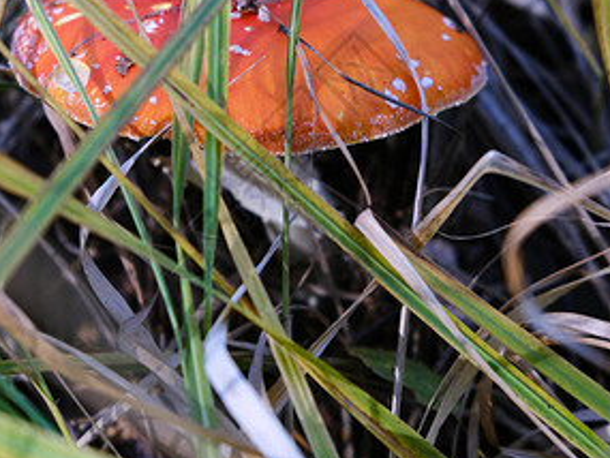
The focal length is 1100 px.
Input: How far is the mushroom cap seen at 262,54 from where the picture was taken?
Output: 291 mm
